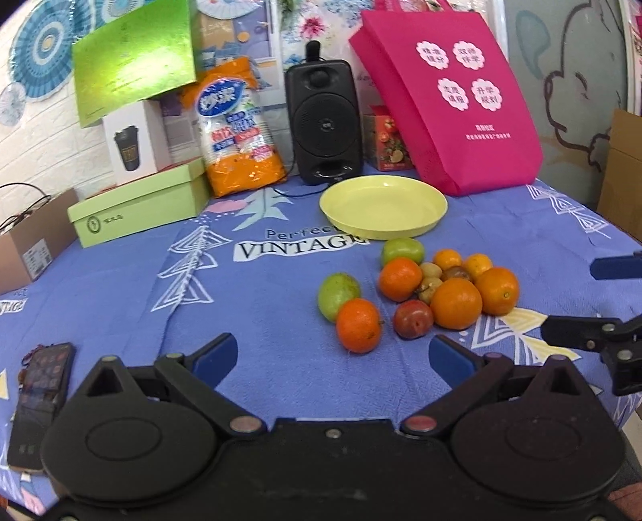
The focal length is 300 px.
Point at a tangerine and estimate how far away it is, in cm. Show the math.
Location: (360, 321)
Endpoints: (357, 353), (360, 298)
Apparent size = √((360 - 357)² + (353 - 298)²) = 55 px
Physical size ≈ 4.1 cm
Depth = focal length × physical size / apparent size = 300 × 4.1 / 55 = 22.4 cm
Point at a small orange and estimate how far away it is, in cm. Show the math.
Location: (400, 277)
Endpoints: (386, 296), (412, 261)
Apparent size = √((412 - 386)² + (296 - 261)²) = 44 px
Physical size ≈ 4.0 cm
Depth = focal length × physical size / apparent size = 300 × 4.0 / 44 = 27.3 cm
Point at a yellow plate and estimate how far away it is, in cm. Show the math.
Location: (368, 206)
Endpoints: (320, 207), (447, 207)
Apparent size = 447 - 320 = 127 px
Physical size ≈ 18.0 cm
Depth = focal length × physical size / apparent size = 300 × 18.0 / 127 = 42.5 cm
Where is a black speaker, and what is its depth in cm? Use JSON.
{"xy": [319, 89], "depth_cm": 45.6}
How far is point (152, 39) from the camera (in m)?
0.35
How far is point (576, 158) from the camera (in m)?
0.76
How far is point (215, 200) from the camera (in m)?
0.54
